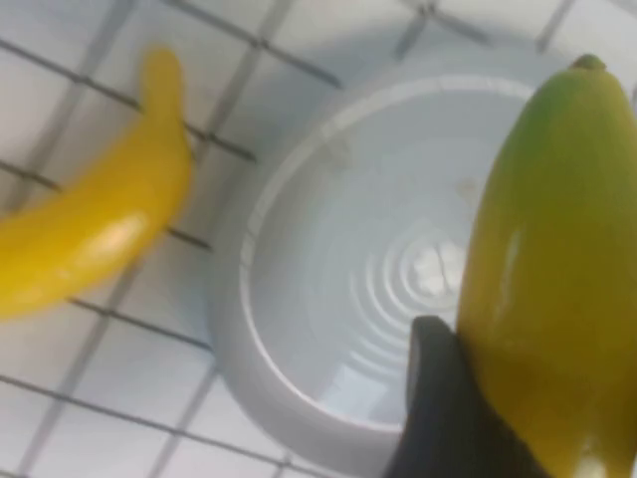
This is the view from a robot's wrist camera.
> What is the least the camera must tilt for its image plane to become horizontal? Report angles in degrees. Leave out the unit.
15
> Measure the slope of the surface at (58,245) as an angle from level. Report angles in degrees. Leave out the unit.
8
